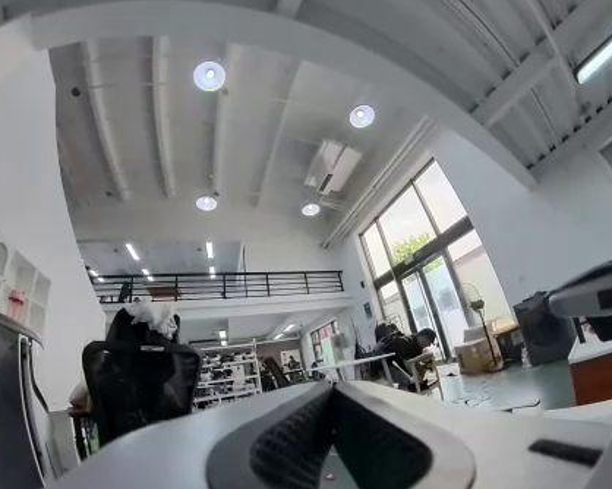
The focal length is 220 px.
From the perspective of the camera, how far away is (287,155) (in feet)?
19.760

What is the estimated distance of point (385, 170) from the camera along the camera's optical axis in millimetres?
5405

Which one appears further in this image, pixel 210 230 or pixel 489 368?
pixel 210 230

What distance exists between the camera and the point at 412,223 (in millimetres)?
5348

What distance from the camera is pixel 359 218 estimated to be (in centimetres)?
687.8

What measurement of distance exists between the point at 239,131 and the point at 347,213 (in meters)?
3.774

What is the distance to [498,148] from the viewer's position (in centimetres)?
183.0

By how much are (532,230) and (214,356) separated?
290.58 inches

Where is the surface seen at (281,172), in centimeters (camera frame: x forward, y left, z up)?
(645.9, 72.2, 213.4)

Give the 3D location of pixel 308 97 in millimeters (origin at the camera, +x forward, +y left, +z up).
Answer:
(4653, 12, 3356)

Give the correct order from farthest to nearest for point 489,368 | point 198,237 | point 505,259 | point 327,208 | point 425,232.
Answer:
point 327,208, point 198,237, point 425,232, point 505,259, point 489,368

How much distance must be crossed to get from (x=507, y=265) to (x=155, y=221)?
8.458 metres

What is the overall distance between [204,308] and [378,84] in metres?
5.898

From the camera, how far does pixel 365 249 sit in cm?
698.1

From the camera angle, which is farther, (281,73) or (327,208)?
(327,208)

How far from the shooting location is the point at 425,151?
4.763 metres

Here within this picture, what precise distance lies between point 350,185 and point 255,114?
11.223 feet

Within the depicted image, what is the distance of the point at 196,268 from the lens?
7.627 meters

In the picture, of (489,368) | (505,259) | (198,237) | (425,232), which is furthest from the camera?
(198,237)

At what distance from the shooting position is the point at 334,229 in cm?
737.9

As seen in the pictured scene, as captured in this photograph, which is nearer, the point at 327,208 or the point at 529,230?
the point at 529,230

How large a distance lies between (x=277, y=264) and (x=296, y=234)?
53.97 inches

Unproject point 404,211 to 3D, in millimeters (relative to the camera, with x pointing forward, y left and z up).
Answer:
(5616, -2644, 944)
